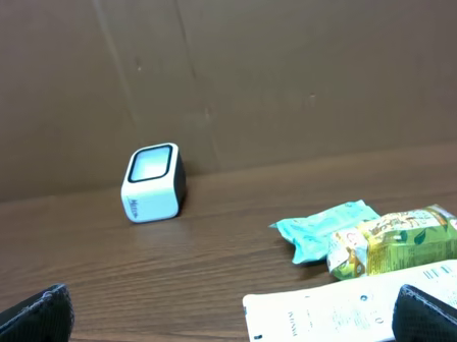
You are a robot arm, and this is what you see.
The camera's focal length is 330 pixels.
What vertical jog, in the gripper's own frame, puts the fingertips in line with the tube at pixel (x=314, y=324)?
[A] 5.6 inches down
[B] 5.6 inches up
A
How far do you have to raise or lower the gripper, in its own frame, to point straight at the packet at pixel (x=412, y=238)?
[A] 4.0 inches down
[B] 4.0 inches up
A
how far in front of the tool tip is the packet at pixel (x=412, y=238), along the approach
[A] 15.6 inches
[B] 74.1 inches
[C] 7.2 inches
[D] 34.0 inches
C
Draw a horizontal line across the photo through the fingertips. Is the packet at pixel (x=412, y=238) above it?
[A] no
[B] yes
B
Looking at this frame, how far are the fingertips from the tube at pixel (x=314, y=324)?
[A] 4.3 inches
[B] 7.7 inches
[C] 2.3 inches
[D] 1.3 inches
B
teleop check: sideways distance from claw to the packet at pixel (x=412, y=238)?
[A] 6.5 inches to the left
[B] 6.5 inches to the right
B
